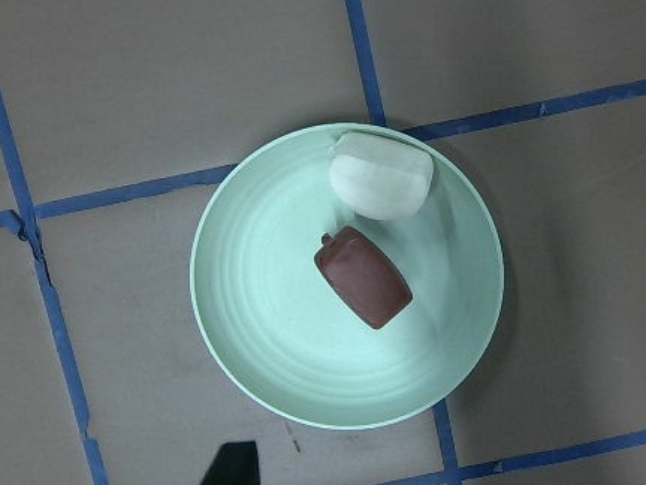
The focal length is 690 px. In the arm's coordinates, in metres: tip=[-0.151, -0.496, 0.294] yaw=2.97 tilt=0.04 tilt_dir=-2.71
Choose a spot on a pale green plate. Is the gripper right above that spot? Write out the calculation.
Pale green plate: at (280, 333)
Where the gripper would land: (419, 254)
Gap right in the picture ~ -0.095 m
Gap up in the picture ~ -0.051 m
Picture right, in the arm's axes = (cos(yaw), sin(yaw)) = (cos(2.97), sin(2.97)) = (-0.985, 0.171)
Picture up, in the arm's axes = (-sin(yaw), cos(yaw)) = (-0.171, -0.985)
Move = gap right * picture right + gap up * picture up = -0.095 * (-0.985, 0.171) + (-0.051) * (-0.171, -0.985) = (0.102, 0.034) m
Goal = tip + move = (-0.151, -0.496) + (0.102, 0.034) = (-0.049, -0.462) m
Distance to move = sqrt(0.102**2 + 0.034**2) = 0.108 m
Lined up (within 0.02 m)? 0.108 >= 0.02, so no
